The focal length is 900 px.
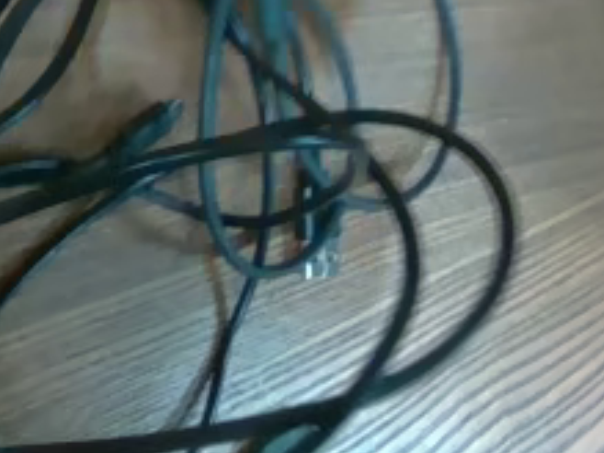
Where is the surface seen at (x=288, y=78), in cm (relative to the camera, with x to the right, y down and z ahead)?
(-0.5, -4.5, 27.3)

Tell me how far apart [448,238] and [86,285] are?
0.540 ft

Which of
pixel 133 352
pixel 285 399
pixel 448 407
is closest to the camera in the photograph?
pixel 133 352

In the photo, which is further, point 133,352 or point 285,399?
point 285,399

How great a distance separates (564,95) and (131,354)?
259 millimetres

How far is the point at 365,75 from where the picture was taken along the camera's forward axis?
31.4 centimetres

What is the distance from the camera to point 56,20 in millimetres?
222

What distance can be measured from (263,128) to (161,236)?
43mm

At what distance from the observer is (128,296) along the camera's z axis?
23.8cm

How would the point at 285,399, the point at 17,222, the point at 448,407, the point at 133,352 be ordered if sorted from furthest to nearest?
the point at 448,407
the point at 285,399
the point at 133,352
the point at 17,222

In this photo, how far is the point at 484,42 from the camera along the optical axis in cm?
36.8

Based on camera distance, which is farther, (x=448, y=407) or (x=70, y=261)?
(x=448, y=407)

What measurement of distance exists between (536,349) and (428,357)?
3.71 inches

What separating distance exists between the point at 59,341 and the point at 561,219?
264 millimetres

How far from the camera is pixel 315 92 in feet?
0.969

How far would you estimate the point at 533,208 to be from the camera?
397mm

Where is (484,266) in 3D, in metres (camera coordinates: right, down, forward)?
(0.071, 0.016, 0.368)

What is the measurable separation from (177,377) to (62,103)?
83 millimetres

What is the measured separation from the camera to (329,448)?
29.9cm

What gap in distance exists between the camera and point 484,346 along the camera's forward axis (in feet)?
1.207

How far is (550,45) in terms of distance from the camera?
40.7 centimetres

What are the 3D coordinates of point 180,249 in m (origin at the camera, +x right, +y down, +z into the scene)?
(-0.035, 0.007, 0.252)

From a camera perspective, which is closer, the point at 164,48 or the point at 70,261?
the point at 70,261
